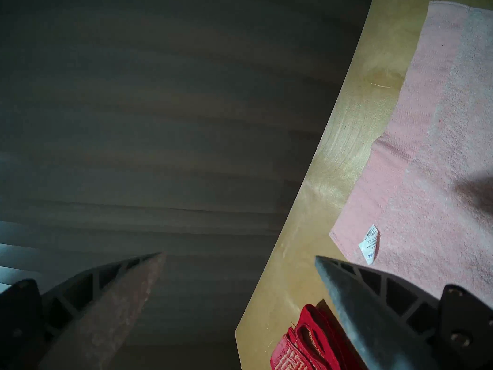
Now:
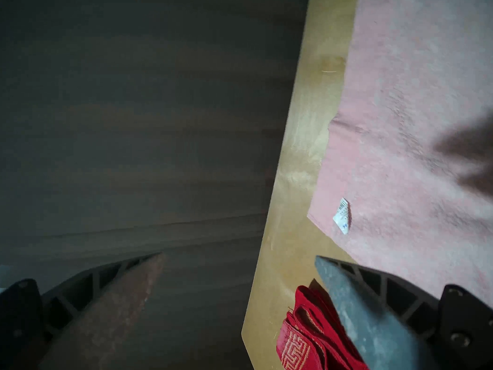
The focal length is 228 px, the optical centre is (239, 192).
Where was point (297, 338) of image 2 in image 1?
[294, 356]
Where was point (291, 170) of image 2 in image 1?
[320, 182]
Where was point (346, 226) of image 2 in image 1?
[371, 256]
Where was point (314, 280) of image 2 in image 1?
[323, 300]
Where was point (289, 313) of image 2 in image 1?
[290, 329]
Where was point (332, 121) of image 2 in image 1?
[376, 141]
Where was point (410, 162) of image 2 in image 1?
[455, 205]
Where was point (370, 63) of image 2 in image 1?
[431, 87]
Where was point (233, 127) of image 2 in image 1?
[262, 123]
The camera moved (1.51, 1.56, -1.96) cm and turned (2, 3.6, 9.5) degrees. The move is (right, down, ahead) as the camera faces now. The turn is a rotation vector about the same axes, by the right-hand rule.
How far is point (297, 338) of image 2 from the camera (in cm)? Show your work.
Same point in image 1: (294, 356)
Lens distortion: too large to triangulate
Depth ≈ 35.9 cm
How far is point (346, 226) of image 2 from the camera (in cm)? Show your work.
Same point in image 1: (371, 256)
Lens distortion: too large to triangulate
Depth ≈ 28.7 cm
